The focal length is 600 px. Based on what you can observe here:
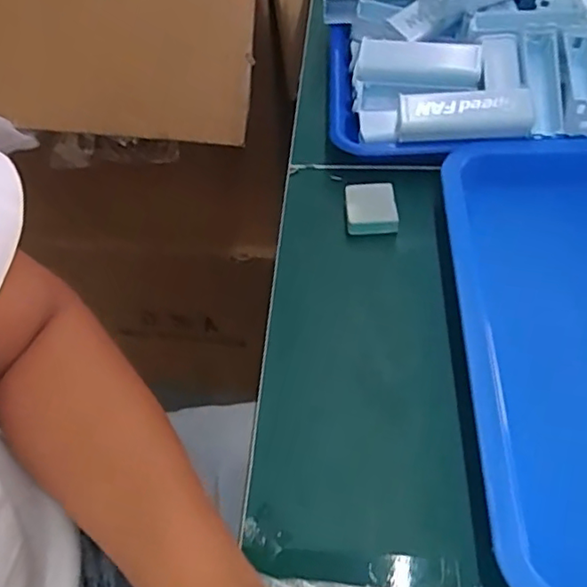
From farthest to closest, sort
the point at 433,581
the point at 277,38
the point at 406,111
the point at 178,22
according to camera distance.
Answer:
the point at 277,38, the point at 178,22, the point at 406,111, the point at 433,581

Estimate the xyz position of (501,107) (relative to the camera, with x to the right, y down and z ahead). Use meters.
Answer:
(0.160, -0.144, 0.463)

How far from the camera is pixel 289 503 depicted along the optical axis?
34.4cm

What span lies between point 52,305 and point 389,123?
0.306 metres

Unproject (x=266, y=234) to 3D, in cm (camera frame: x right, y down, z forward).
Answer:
(-3.8, -8.4, 85.1)

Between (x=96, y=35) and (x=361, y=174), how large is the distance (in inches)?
11.16

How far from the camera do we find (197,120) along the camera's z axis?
57.5cm

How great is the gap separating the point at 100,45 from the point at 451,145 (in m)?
0.336

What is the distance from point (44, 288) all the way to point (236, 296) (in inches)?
23.98

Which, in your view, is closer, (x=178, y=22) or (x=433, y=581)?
(x=433, y=581)

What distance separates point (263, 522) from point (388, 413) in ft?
0.337

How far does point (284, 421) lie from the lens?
0.387 meters

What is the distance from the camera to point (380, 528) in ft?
1.084

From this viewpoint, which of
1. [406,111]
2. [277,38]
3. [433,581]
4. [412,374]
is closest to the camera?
[433,581]

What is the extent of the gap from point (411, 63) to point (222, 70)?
174mm

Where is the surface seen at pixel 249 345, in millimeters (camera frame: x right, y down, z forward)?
(-82, 97, 1118)

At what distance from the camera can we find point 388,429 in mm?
372

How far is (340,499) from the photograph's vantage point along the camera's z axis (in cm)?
34.5

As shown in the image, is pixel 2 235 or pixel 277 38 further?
pixel 277 38

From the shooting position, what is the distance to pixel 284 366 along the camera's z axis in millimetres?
416

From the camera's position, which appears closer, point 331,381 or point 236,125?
point 331,381

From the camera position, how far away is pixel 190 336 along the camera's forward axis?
1.145 metres

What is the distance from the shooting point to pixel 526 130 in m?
0.468
